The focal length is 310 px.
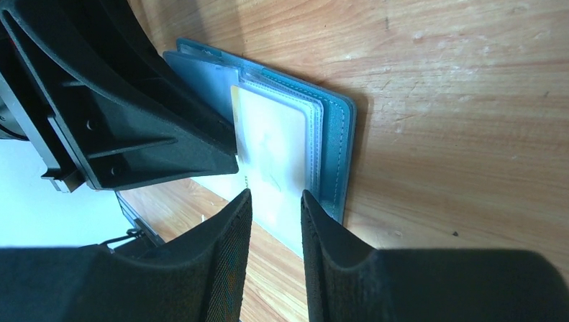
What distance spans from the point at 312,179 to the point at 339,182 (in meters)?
0.013

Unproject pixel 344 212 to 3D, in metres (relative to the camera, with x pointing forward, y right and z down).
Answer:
(0.145, 0.028, 0.024)

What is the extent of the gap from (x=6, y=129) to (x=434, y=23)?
0.232 meters

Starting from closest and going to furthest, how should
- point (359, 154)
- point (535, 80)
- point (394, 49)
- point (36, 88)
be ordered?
1. point (535, 80)
2. point (394, 49)
3. point (359, 154)
4. point (36, 88)

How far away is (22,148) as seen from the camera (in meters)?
0.695

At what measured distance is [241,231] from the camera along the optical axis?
11.2 cm

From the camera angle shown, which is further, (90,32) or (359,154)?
(90,32)

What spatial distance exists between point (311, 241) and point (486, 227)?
5.6cm

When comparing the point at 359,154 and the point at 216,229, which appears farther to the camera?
the point at 359,154

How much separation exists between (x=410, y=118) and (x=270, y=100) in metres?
0.063

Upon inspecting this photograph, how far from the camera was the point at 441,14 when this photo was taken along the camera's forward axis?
86 millimetres

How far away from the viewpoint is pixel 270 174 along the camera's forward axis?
0.539 ft

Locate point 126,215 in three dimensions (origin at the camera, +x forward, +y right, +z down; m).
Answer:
(0.826, -0.421, 0.147)

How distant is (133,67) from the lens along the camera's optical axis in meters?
0.171

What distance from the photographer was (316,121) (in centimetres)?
12.4

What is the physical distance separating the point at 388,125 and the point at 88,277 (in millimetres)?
102

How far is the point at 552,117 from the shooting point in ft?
0.246

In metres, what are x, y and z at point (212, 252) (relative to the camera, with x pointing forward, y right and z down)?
(0.076, -0.018, 0.022)

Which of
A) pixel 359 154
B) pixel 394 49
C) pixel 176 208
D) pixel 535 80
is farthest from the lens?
pixel 176 208

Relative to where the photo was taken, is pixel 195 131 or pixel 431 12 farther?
pixel 195 131

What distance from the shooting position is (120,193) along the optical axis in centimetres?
79.6

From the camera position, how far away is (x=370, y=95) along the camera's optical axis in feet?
0.373
